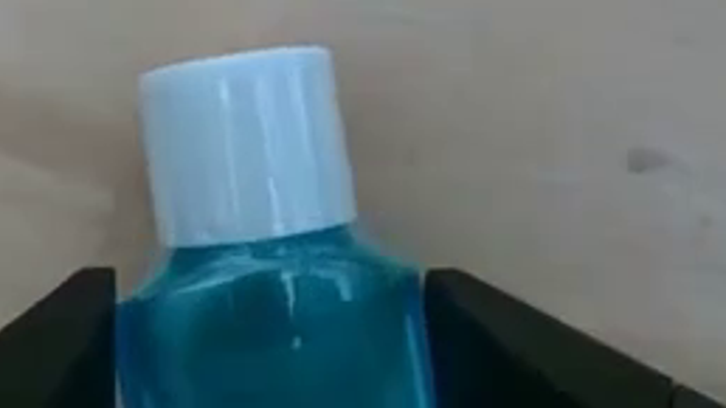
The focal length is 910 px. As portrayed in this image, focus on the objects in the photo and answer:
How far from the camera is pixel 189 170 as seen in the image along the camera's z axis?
98 millimetres

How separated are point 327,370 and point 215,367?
0.039ft

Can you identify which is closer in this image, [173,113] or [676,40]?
[173,113]

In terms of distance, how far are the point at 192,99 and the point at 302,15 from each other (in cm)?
2.5

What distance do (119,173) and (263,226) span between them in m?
0.03

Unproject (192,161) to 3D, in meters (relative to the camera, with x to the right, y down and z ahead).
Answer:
(-0.019, -0.005, 0.098)

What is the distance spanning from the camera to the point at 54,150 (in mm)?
114

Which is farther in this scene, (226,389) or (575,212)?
(575,212)

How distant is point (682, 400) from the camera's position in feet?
0.26

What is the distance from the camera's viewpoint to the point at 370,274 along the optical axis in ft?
0.33

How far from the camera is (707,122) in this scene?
0.12 metres

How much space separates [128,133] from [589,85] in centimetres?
5.9

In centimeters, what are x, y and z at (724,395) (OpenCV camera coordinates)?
(4.3, 2.3, 12.5)

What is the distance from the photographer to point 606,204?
12.2 centimetres

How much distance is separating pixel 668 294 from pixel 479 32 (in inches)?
1.58

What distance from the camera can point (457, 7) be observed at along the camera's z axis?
11.9cm

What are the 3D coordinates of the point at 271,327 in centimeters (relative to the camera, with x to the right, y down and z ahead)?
(-1.0, 1.3, 9.7)

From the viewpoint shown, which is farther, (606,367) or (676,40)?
(676,40)

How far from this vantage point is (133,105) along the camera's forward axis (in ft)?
0.38

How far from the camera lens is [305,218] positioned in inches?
3.94
